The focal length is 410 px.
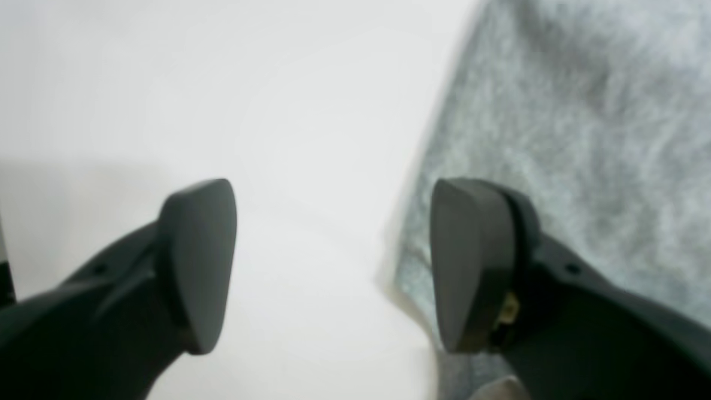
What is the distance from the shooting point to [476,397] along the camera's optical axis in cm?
20.8

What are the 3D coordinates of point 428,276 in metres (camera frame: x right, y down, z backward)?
(0.039, 0.041, -0.219)

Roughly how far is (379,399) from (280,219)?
120mm

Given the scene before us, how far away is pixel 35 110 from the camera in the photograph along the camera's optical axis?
10.38 inches

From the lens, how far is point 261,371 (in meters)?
0.244

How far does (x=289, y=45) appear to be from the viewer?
22.6 cm

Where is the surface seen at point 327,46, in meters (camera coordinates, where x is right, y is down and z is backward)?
(-0.015, -0.081, -0.222)

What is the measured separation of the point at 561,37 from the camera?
20.1 centimetres

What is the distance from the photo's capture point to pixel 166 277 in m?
0.078

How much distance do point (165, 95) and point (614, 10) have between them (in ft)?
0.778

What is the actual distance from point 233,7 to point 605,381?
0.786 ft

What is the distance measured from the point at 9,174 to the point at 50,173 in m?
0.036

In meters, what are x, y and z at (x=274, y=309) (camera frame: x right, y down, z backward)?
(-0.048, 0.065, -0.239)

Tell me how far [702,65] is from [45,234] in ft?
1.271

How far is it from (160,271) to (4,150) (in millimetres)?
284

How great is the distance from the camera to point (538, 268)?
2.96 inches

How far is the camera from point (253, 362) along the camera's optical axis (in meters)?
0.244

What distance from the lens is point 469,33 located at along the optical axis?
208mm
